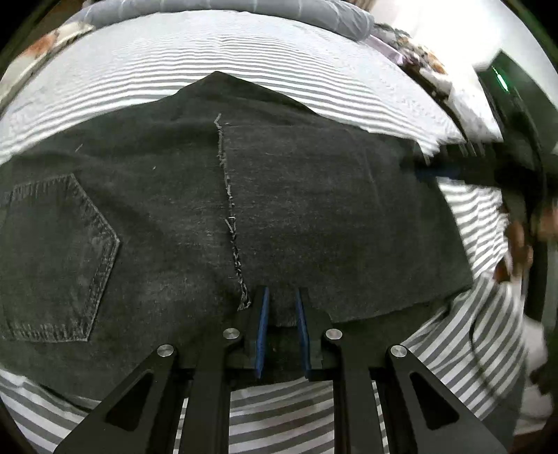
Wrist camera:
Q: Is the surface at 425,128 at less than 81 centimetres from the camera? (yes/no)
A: yes
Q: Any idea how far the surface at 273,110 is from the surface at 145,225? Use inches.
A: 5.8 inches
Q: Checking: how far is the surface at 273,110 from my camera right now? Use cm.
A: 17.6 centimetres
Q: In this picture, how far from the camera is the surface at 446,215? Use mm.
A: 201 millimetres
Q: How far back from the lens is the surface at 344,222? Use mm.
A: 150 millimetres
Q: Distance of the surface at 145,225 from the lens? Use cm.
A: 10.9 centimetres
